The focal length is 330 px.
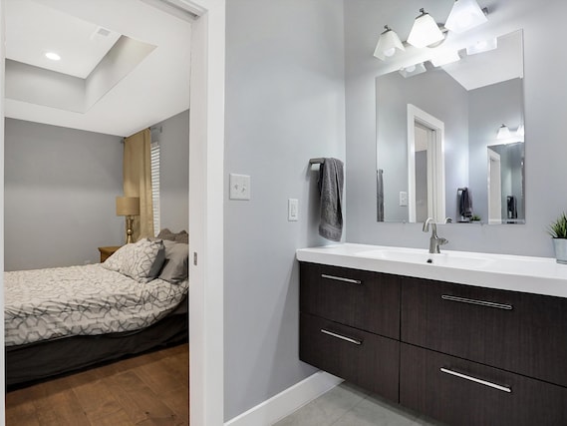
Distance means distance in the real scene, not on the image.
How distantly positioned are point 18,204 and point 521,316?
215 inches

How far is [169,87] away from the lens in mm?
3200

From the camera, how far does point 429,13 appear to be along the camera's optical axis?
1872 mm

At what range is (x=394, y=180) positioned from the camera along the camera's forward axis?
2.07 meters

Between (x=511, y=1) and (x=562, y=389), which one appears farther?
(x=511, y=1)

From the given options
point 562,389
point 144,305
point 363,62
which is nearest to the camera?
point 562,389

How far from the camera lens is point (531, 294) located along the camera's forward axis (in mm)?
1132

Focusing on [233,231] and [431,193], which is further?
[431,193]

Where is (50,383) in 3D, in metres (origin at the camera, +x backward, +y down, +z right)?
(-2.15, 1.14, -1.56)

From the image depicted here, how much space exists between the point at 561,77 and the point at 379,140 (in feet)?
2.95

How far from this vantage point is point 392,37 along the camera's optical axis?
1943 mm

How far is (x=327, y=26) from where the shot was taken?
83.4 inches

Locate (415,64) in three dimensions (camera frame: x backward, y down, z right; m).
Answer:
(-1.95, -0.88, 0.78)

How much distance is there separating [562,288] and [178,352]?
8.36 feet

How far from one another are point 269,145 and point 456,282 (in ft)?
3.52

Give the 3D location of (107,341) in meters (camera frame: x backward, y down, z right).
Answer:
(-2.43, 0.97, -1.33)

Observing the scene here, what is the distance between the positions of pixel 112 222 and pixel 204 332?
442 centimetres

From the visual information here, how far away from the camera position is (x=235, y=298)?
1.56 m

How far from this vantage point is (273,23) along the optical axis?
175 cm

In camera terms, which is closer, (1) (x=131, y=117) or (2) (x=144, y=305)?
(2) (x=144, y=305)

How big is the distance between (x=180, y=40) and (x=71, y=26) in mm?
1137

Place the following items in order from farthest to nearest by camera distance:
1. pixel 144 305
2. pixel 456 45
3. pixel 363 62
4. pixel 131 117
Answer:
pixel 131 117
pixel 144 305
pixel 363 62
pixel 456 45

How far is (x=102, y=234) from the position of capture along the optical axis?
5.04 metres
